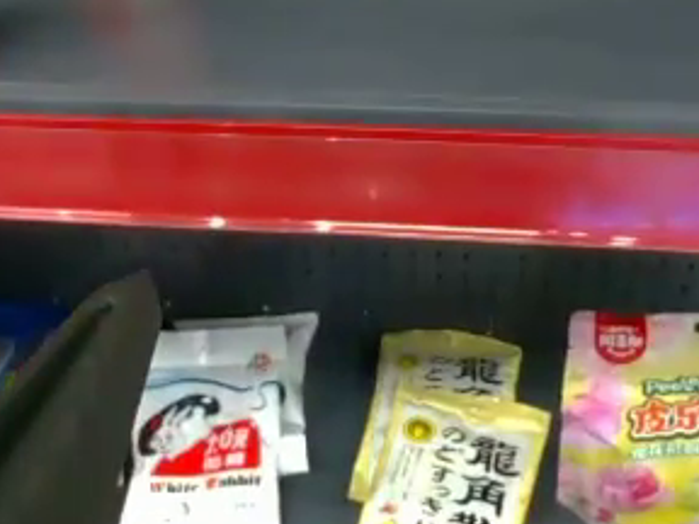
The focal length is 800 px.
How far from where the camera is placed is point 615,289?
71.2cm

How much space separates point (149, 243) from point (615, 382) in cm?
44.7

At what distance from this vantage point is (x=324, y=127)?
0.290 meters

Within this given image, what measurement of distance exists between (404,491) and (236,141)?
0.408 metres

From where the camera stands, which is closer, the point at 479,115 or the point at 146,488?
the point at 479,115

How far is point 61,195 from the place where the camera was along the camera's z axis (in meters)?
0.316

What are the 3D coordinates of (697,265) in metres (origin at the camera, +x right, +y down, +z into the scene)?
(0.306, 0.003, 0.682)

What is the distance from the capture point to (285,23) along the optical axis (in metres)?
0.366

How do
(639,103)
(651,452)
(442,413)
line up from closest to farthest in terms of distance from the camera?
(639,103) → (651,452) → (442,413)

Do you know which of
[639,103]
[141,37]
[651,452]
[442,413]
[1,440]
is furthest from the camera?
[442,413]

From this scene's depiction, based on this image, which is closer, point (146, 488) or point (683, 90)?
point (683, 90)

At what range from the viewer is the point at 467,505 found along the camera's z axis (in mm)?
615

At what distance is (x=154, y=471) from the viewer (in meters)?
0.646

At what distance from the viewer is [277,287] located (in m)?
0.771

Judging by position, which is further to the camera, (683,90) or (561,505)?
(561,505)

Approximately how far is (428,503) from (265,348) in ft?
0.662

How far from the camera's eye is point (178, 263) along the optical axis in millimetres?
770

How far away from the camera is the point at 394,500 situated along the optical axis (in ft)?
2.024

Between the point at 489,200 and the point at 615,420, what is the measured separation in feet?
1.040

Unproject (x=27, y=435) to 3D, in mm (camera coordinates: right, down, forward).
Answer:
(-36, 20, 92)

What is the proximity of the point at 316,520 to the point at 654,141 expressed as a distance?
1.505 ft

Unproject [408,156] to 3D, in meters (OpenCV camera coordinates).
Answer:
(0.022, -0.037, 0.286)

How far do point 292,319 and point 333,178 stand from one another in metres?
0.484
